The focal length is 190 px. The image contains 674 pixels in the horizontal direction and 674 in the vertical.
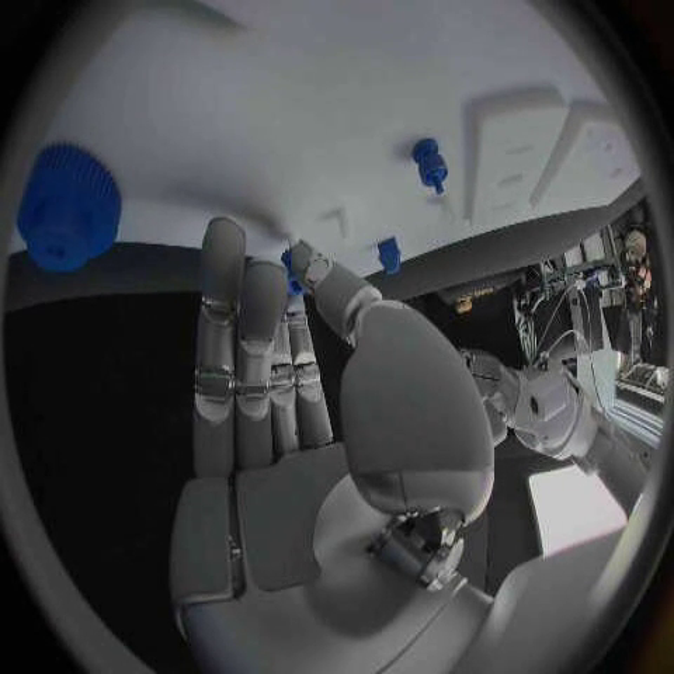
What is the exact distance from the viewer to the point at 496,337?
204.2cm

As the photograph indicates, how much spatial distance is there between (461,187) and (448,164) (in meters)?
0.028

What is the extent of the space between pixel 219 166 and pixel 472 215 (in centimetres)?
18.0

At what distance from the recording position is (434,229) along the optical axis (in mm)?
153

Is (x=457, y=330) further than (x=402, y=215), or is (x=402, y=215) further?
(x=457, y=330)

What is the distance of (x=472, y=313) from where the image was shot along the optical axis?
7.382 ft

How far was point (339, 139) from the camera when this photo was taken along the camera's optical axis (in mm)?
64

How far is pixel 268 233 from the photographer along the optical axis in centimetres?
12.0

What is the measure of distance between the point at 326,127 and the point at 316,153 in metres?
0.013

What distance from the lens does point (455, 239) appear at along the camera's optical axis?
0.582ft

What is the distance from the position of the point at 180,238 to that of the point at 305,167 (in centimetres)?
8.5

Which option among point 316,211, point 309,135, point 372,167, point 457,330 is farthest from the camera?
point 457,330

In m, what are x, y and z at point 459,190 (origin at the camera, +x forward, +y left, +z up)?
(0.097, -0.088, 0.081)

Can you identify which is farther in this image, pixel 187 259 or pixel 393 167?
pixel 187 259

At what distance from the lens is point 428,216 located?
132 millimetres

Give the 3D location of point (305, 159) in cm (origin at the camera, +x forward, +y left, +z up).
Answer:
(7.1, 1.2, 6.4)

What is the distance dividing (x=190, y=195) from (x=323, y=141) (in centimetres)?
6.6

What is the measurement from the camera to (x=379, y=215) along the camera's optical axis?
12.5 cm

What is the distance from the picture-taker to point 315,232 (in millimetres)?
133

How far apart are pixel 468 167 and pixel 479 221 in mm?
84

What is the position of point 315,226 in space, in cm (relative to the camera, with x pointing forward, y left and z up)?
(12.6, 1.1, 6.3)

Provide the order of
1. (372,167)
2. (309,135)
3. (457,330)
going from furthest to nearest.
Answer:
1. (457,330)
2. (372,167)
3. (309,135)
